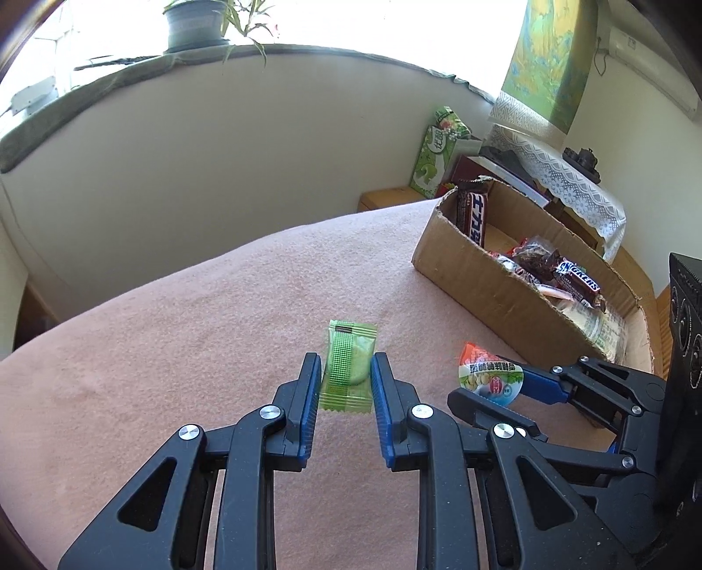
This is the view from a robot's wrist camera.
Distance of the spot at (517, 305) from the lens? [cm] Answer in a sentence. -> The estimated depth of the spot at (517, 305) from the camera is 16.2 cm.
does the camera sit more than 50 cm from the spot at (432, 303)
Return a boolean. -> false
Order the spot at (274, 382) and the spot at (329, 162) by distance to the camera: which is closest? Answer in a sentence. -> Looking at the spot at (274, 382) and the spot at (329, 162), what sits nearer the lens is the spot at (274, 382).
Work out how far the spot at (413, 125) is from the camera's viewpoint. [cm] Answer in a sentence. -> The range from the camera to the spot at (413, 125) is 69.6 cm.
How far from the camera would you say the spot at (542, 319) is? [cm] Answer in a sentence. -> In camera coordinates, the spot at (542, 319) has a depth of 14.9 cm.
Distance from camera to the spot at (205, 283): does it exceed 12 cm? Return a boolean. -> true
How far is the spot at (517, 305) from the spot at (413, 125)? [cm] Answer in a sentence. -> A straight line from the spot at (517, 305) to the spot at (413, 125) would be 74.9 cm long.
